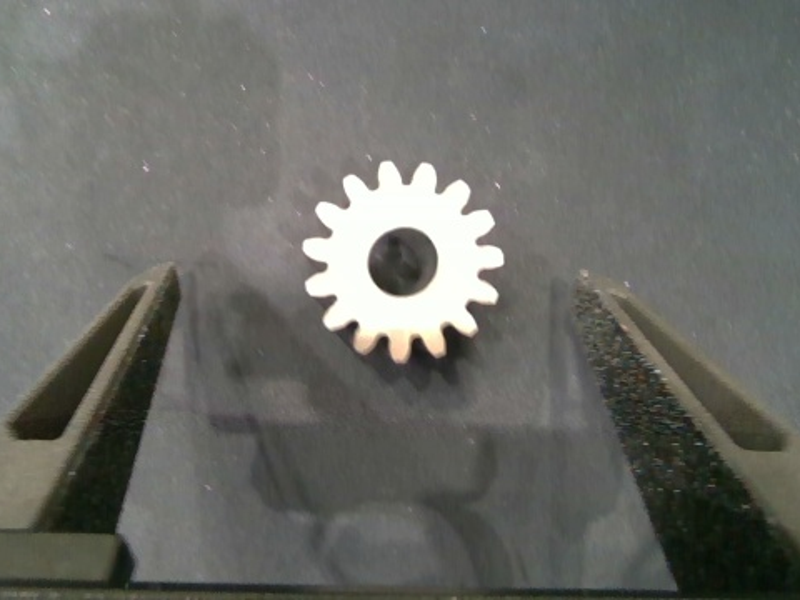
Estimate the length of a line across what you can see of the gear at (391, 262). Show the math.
Physical size ≈ 3.9 cm
Opposite edges: (322, 262), (502, 262)
Apparent size = 502 - 322 = 180 px
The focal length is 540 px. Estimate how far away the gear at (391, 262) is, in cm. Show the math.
Depth = focal length · physical size / apparent size = 540 · 3.9 / 180 = 11.7 cm
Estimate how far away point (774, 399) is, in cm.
14.2
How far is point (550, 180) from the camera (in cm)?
13.9
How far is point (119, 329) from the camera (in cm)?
10.2
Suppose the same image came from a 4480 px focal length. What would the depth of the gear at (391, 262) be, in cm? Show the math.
Depth = focal length · physical size / apparent size = 4480 · 3.9 / 180 = 97.1 cm
